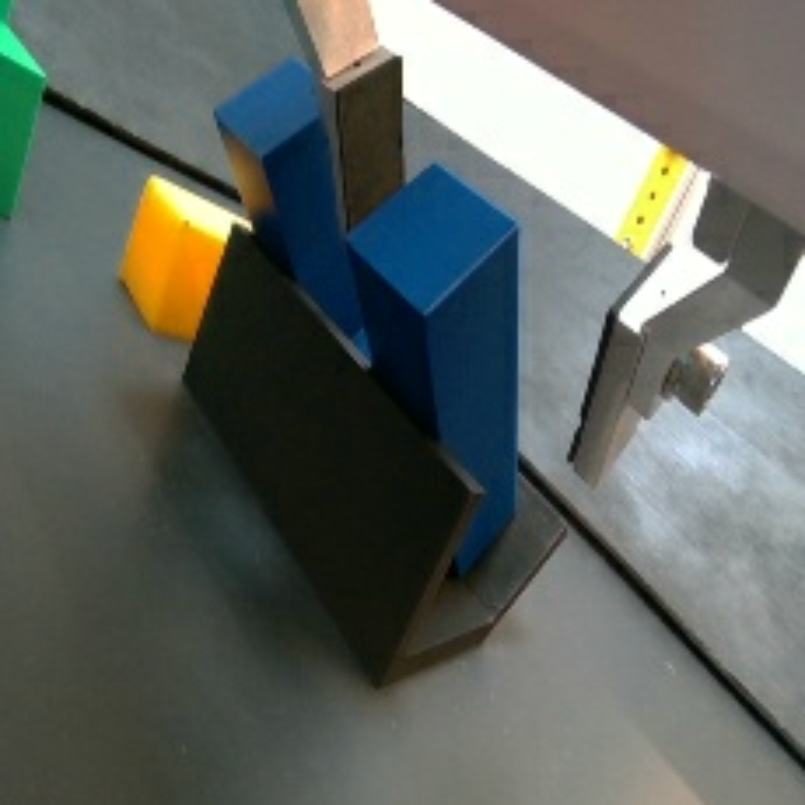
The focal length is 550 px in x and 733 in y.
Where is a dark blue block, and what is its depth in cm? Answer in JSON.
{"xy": [435, 267], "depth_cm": 12.3}
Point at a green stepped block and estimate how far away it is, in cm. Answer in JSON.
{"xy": [29, 82], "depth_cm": 20.1}
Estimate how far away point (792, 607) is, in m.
0.317
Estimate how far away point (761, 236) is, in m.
0.081
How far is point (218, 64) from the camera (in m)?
0.472
